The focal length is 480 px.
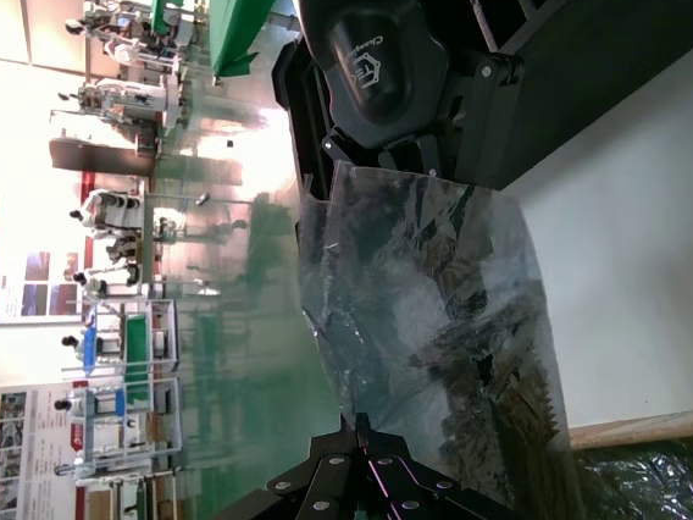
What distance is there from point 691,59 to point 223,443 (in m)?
4.722

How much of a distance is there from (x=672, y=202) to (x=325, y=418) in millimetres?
2580

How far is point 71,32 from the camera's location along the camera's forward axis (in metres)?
5.331

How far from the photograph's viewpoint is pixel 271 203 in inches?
139.11

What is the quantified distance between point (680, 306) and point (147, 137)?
6930mm

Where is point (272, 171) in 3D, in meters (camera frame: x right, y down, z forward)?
(-0.543, -0.649, 3.502)

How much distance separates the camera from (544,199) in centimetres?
48.9

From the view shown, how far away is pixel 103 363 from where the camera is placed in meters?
5.600

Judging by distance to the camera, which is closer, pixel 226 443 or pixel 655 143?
pixel 655 143

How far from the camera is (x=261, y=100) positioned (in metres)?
3.673

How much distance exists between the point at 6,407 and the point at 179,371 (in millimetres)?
2057

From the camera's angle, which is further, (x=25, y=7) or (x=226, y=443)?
(x=25, y=7)

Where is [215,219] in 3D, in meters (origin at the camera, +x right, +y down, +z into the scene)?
(-1.329, -0.414, 4.822)

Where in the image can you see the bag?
(438, 317)

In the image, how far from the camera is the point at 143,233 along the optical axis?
4.440 metres

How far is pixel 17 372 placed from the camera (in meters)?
5.832

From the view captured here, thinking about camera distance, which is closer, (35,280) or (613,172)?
(613,172)

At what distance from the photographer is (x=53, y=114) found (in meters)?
6.097
